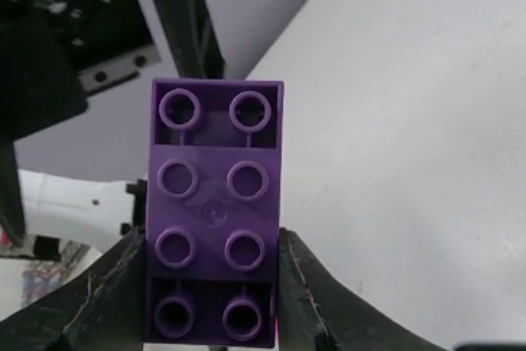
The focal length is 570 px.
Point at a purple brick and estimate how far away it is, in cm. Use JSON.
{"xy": [216, 129], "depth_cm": 13.8}
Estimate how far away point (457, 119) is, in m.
0.47
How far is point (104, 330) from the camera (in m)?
0.09
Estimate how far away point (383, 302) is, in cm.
47.1
